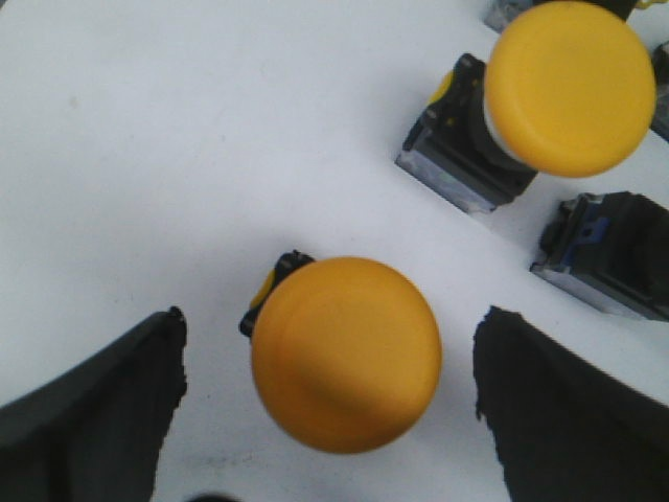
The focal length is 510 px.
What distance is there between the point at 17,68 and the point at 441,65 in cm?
14.3

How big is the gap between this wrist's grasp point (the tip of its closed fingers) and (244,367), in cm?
6.6

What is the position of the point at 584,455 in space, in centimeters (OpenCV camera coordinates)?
(3.6, 3.2, 7.5)

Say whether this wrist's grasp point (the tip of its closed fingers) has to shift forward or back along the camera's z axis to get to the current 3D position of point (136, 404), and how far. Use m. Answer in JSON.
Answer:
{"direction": "back", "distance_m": 0.029}

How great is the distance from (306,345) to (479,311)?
0.341ft

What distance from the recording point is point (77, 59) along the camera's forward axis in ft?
0.560

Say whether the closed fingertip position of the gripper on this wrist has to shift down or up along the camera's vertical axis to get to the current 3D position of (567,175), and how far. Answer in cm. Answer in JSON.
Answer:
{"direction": "up", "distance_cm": 4.5}

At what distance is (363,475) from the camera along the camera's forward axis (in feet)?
0.581

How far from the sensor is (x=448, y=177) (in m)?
0.164

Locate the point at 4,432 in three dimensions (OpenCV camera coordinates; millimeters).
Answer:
(-41, 25, 64)

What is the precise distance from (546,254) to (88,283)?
0.516 ft

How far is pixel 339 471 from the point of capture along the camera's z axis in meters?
0.176

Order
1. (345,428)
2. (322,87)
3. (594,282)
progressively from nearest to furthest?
(345,428) < (594,282) < (322,87)

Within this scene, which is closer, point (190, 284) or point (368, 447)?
point (368, 447)

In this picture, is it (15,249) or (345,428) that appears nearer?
(345,428)

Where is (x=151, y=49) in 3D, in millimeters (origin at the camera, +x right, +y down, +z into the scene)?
(-62, -60, 175)

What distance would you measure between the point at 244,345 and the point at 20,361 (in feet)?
0.226

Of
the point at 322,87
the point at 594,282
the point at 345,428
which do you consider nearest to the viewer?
the point at 345,428

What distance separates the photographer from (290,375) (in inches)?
3.93

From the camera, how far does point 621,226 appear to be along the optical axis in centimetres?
15.2

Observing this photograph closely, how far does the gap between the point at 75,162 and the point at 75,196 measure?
0.011m

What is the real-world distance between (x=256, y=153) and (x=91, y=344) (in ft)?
0.269

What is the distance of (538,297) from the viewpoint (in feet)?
0.624

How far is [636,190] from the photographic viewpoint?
19.8 centimetres

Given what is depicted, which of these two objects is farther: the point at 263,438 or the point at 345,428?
the point at 263,438

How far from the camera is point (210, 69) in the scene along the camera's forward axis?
177 millimetres

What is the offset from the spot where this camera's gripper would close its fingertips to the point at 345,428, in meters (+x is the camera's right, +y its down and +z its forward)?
(0.002, 0.006, -0.016)
